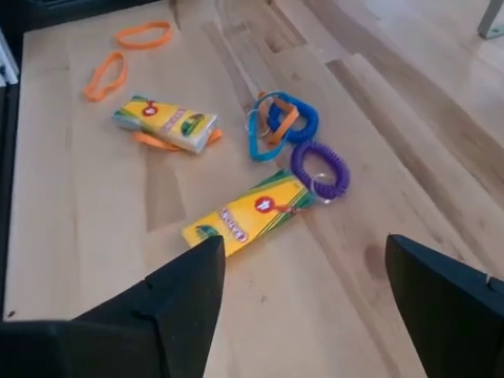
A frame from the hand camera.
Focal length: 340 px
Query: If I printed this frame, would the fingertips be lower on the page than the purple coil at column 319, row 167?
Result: Yes.
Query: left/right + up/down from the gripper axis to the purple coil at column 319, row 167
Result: 2.2 cm to the right; 2.9 cm down.
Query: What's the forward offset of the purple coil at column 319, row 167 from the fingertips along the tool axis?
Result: 17.9 cm.
